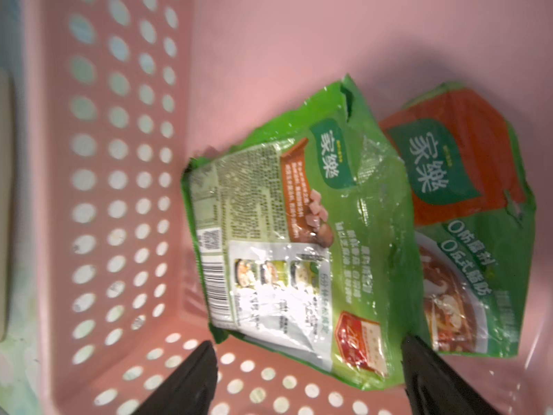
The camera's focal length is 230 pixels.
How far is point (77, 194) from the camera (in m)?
0.107
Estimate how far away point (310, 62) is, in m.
0.141
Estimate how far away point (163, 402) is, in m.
0.068
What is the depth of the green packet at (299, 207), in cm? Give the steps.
Physical span ≈ 12.7 cm
Endpoints: (281, 115), (332, 375)
Span in the image = √((332 − 281)² + (375 − 115)²) = 265 px
Depth = focal length × physical span ÷ span in the image = 230 × 12.7 ÷ 265 = 11.0 cm
